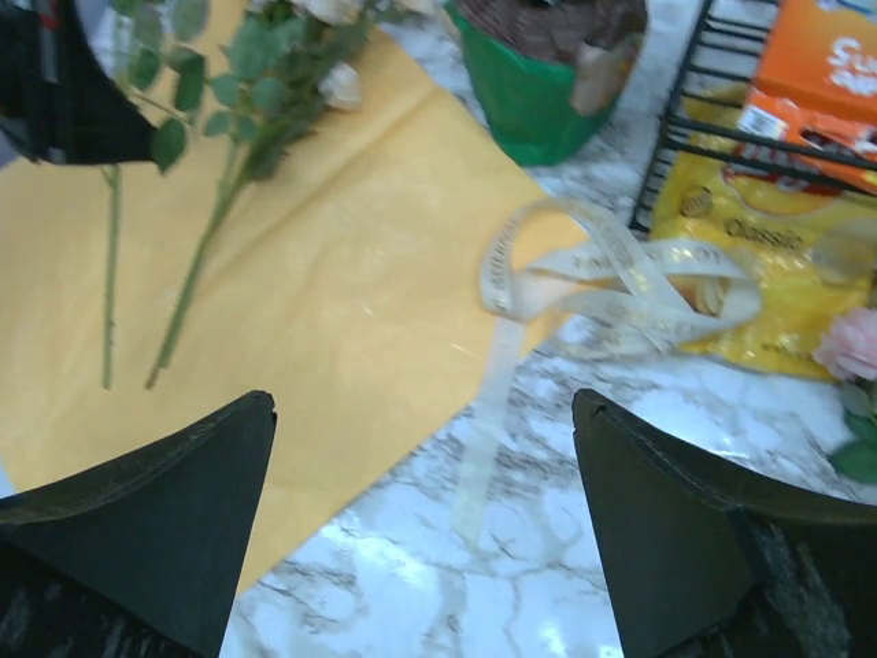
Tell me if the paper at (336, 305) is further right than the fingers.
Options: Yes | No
No
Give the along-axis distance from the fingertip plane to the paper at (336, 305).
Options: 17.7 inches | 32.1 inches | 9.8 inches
9.8 inches
